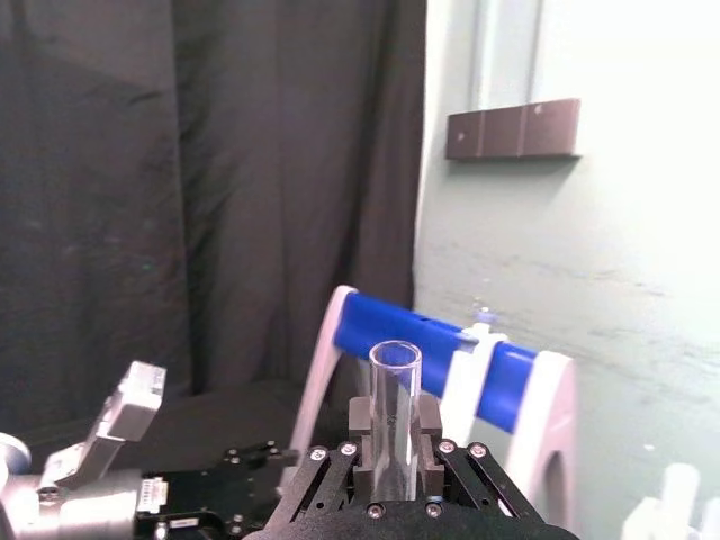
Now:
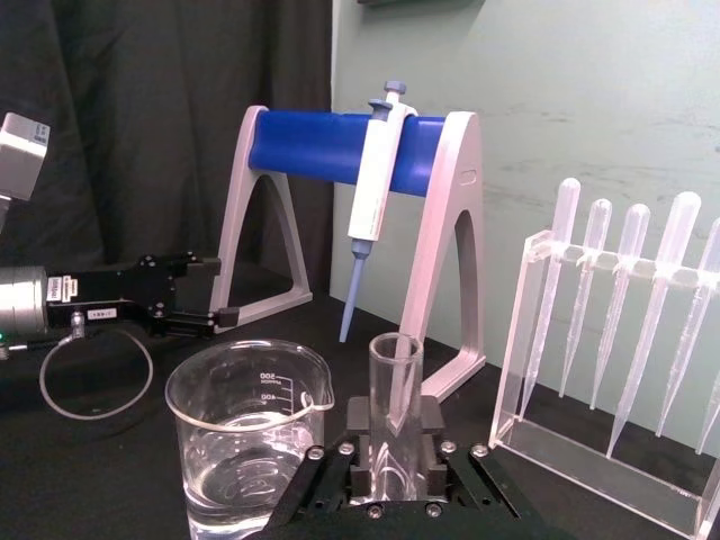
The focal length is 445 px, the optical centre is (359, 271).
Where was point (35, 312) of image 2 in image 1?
[126, 524]
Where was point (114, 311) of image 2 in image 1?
[195, 520]
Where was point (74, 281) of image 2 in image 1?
[165, 485]
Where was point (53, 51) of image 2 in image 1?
[175, 214]
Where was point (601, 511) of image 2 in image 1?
out of view
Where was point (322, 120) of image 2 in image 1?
[407, 319]
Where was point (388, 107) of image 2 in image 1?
[475, 342]
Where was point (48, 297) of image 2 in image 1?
[140, 506]
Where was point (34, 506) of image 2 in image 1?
out of view
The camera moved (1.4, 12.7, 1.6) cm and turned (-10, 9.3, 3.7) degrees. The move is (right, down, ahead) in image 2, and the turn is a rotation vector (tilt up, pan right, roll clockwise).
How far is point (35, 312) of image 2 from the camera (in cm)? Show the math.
Match in image 1: (126, 524)
Lens distortion: small
With the camera's turn undone = (126, 524) rotated by (10, -9.3, -3.7) degrees = (66, 465)
Shift in y = 465 - 312 = 153 px
Pixels from centre = 465 - 271 = 194 px
Depth = (focal length * move down - pixels from centre * move ahead) / shift = (445 * 12.7 - 194 * 1.6) / 153 = (5651.5 - 310.4) / 153 = 5341.1 / 153 = 34.9 cm
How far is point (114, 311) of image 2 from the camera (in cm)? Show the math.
Match in image 1: (195, 520)
Lens distortion: small
With the camera's turn undone = (195, 520) rotated by (10, -9.3, -3.7) degrees = (139, 451)
Shift in y = 451 - 311 = 140 px
Pixels from centre = 451 - 271 = 180 px
Depth = (focal length * move down - pixels from centre * move ahead) / shift = (445 * 12.7 - 180 * 1.6) / 140 = (5651.5 - 288) / 140 = 5363.5 / 140 = 38.3 cm
